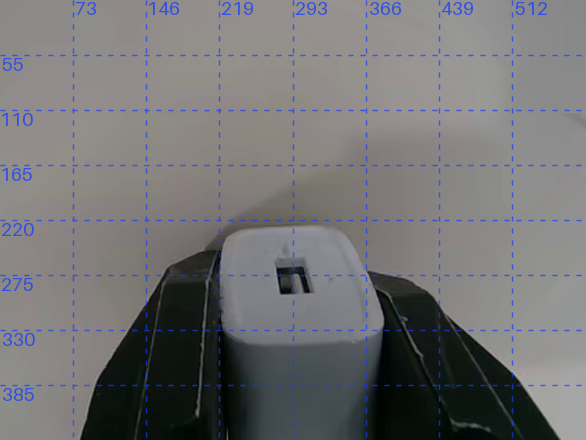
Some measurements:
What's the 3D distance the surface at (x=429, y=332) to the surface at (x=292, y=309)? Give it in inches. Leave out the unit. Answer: 0.7
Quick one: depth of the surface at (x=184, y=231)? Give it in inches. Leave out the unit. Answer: 4.2
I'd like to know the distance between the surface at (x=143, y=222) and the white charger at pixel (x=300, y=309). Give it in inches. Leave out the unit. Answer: 1.7
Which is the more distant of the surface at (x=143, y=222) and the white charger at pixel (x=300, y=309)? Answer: surface at (x=143, y=222)
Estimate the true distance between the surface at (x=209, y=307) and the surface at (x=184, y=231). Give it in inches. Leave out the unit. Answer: 1.3
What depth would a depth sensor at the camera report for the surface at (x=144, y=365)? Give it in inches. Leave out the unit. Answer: 2.5
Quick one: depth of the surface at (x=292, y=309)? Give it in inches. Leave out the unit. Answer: 3.0
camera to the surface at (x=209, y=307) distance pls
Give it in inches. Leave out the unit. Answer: 3.0
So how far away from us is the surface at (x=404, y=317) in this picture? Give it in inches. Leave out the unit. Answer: 3.0
